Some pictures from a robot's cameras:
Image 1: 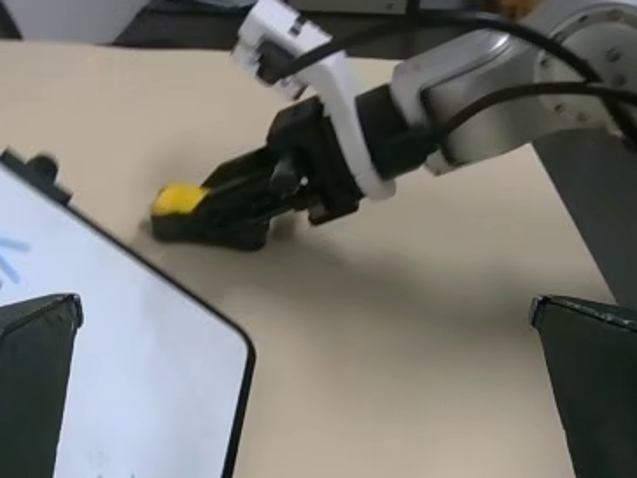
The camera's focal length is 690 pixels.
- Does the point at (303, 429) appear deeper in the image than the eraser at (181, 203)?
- No.
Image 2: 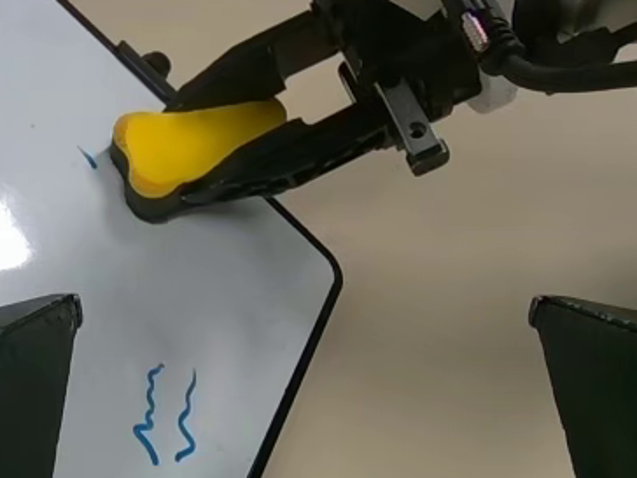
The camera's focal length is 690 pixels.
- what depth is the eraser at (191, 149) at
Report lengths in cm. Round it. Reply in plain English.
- The depth is 24 cm.
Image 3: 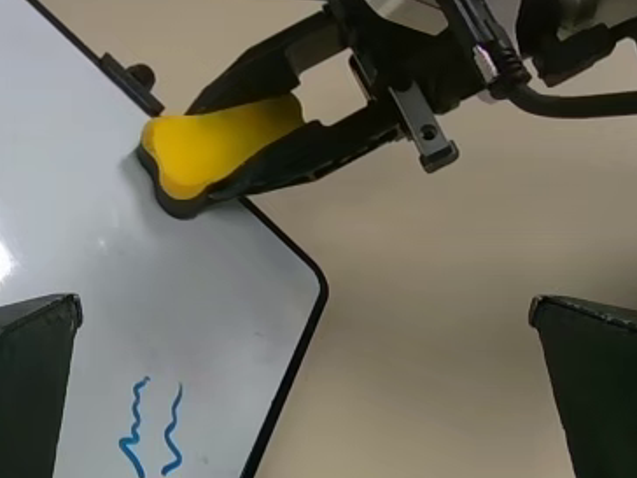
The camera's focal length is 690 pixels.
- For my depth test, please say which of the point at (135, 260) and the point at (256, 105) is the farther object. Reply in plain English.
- Looks like the point at (256, 105).
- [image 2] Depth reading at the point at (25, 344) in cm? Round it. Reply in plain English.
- I'd estimate 8 cm.
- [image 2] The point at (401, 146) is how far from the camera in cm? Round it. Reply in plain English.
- Its depth is about 23 cm.
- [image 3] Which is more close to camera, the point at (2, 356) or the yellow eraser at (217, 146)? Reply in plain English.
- Looks like the point at (2, 356).
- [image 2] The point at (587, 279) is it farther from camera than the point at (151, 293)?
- Yes.
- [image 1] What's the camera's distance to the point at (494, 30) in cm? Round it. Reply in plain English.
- 33 cm.
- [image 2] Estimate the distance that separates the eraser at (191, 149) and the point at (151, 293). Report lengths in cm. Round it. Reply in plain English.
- 5 cm
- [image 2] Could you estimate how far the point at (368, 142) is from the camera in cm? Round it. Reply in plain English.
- Its depth is about 24 cm.
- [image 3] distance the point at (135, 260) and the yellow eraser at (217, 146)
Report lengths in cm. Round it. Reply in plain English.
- Around 6 cm.
